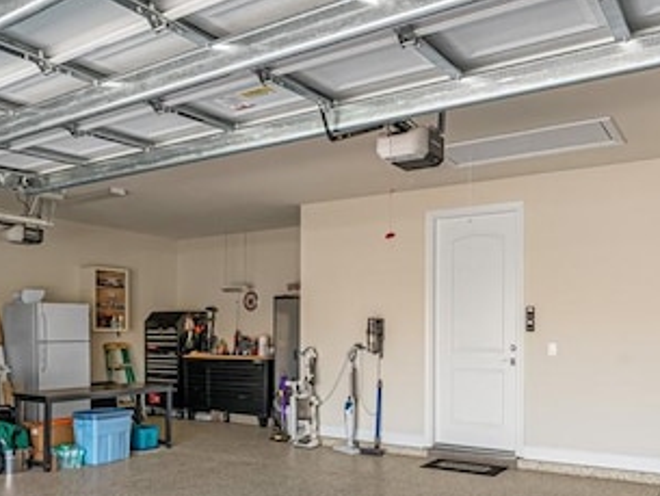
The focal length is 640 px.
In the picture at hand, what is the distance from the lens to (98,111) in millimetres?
3360

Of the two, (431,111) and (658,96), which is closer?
(431,111)

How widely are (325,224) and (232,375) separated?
2.76 m

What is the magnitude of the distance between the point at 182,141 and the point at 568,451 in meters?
4.24

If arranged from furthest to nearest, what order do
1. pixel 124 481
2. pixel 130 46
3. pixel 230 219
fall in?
pixel 230 219, pixel 124 481, pixel 130 46

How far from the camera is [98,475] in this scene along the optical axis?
552 centimetres

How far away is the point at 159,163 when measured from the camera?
433 centimetres

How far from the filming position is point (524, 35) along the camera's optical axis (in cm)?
282

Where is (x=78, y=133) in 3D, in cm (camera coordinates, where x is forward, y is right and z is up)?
(394, -148, 65)

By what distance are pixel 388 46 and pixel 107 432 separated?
4.81 metres

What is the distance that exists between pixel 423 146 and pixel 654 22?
1.19 metres

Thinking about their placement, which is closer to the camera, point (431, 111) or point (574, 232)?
point (431, 111)

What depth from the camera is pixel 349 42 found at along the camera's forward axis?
2622 mm

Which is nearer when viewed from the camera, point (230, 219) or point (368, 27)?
point (368, 27)

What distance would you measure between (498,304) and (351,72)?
3.67 metres

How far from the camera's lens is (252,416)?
870cm

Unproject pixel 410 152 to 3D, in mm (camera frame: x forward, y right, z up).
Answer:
(3517, 425, 487)

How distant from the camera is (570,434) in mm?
5668

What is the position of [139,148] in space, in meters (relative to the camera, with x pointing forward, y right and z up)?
(4.35, -1.25, 0.63)

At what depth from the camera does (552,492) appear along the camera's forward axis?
494cm

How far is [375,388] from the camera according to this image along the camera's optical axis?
6818 mm

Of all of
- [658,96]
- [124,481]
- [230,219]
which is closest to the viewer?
[658,96]

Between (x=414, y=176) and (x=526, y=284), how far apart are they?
1.47m
